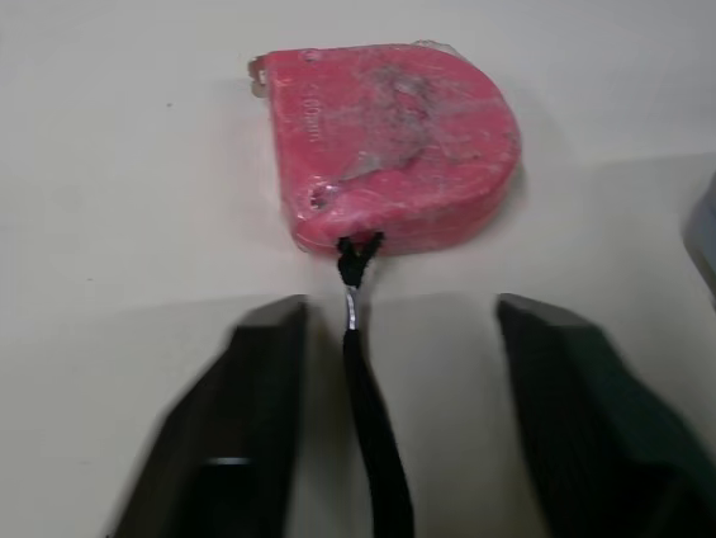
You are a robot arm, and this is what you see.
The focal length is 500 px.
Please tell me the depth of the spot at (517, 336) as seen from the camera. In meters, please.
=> The camera is 0.097 m from the spot at (517, 336).
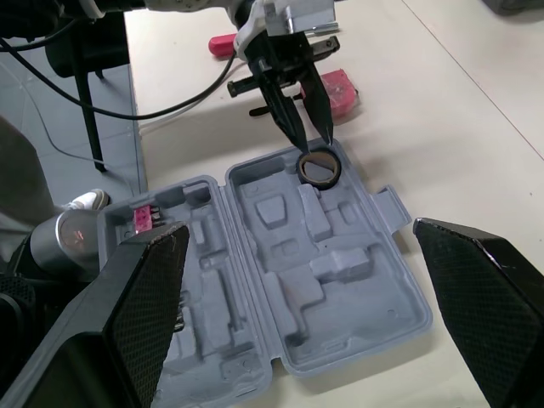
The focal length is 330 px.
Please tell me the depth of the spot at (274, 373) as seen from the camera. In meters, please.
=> The camera is 0.254 m from the spot at (274, 373).
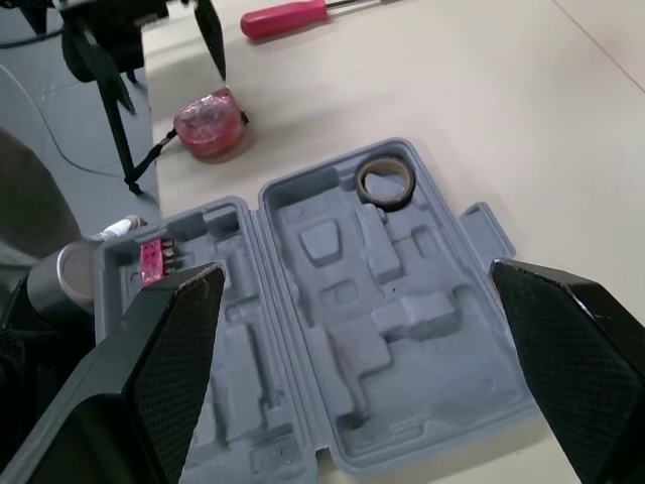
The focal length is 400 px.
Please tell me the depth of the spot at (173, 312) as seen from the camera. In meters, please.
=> The camera is 0.071 m from the spot at (173, 312).
